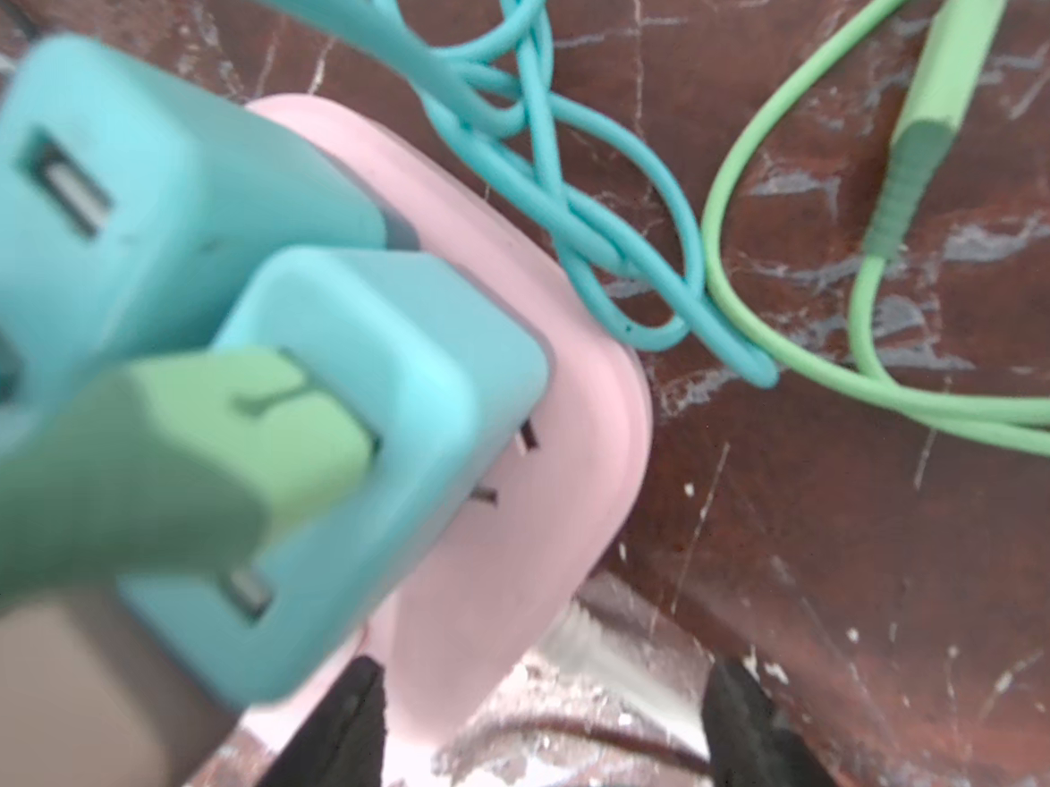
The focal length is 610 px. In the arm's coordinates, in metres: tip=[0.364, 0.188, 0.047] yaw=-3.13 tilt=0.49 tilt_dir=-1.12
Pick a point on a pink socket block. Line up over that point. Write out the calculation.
Pink socket block: at (517, 543)
Spot straight below the gripper: (539, 660)
Gap right in the image ~ -0.004 m
Gap up in the image ~ 0.019 m
Image right, in the arm's axes = (cos(yaw), sin(yaw)) = (cos(-3.13), sin(-3.13)) = (-1.000, -0.012)
Image up, in the arm's axes = (-sin(yaw), cos(yaw)) = (0.012, -1.000)
Move = gap right * image right + gap up * image up = -0.004 * (-1.000, -0.012) + 0.019 * (0.012, -1.000) = (0.004, -0.019) m
New position = tip + move = (0.364, 0.188) + (0.004, -0.019) = (0.368, 0.169) m
Length of the move = sqrt(0.004**2 + (-0.019)**2) = 0.019 m
Lined up before moving (within 0.02 m)? 0.019 < 0.02, so yes
